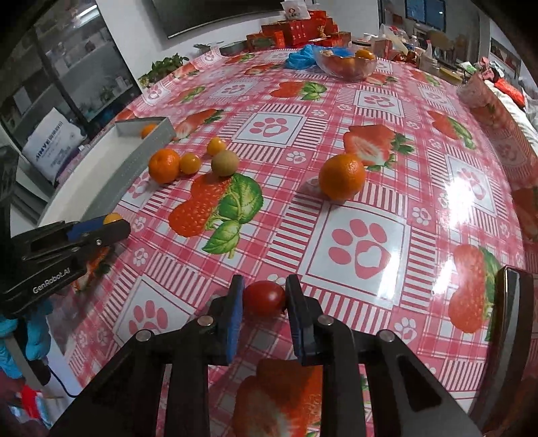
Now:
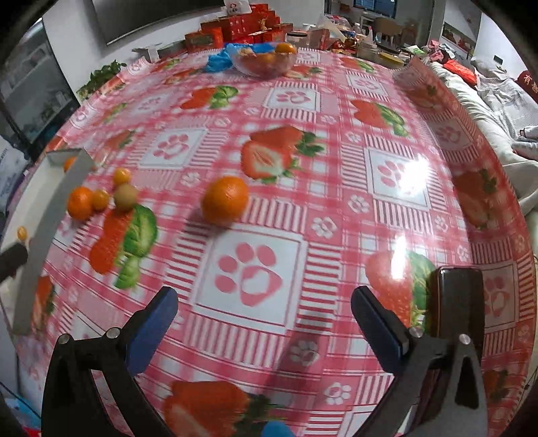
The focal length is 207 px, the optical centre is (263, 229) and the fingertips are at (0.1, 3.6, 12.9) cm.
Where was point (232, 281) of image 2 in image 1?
[347, 254]
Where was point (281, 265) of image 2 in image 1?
[391, 243]
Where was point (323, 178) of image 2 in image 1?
[416, 174]
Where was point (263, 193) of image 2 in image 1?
[370, 178]
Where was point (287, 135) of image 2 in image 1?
[382, 133]
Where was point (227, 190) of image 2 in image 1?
[351, 165]
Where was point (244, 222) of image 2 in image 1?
[356, 201]
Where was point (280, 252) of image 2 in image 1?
[389, 232]
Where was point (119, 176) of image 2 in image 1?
[215, 144]
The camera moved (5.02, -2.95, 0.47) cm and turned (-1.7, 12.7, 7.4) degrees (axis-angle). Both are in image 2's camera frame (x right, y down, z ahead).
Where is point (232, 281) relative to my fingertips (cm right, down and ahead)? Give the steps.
Same point in image 1: (347, 254)
Lens distortion: too large to triangulate
Estimated depth ≈ 14.3 cm
Right of the camera = (x - centre x) · depth / focal length = (232 - 263) · 14.3 / 207 = -2.1 cm
Down from the camera = (y - centre y) · depth / focal length = (281 - 229) · 14.3 / 207 = 3.6 cm
From the fingertips = (right, down, depth) - fingertips = (-2.1, 3.6, 14.3) - (0.1, 3.6, 12.9) = (-2.2, 0.0, 1.4) cm
Between the fingers? maybe
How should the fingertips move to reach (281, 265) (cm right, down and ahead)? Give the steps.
Same point in image 1: (391, 243)
Lens distortion: too large to triangulate
Estimated depth ≈ 14.6 cm
Right of the camera = (x - centre x) · depth / focal length = (281 - 263) · 14.6 / 207 = 1.3 cm
Down from the camera = (y - centre y) · depth / focal length = (265 - 229) · 14.6 / 207 = 2.5 cm
From the fingertips = (right, down, depth) - fingertips = (1.3, 2.5, 14.6) - (0.1, 3.6, 12.9) = (1.2, -1.1, 1.7) cm
Between the fingers? no
